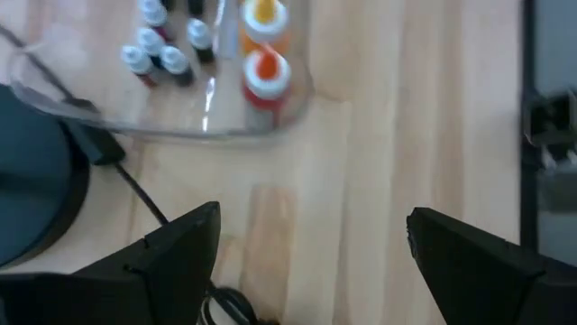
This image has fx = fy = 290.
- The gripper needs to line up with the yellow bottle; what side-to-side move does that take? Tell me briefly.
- It comes to 2.7 centimetres to the left.
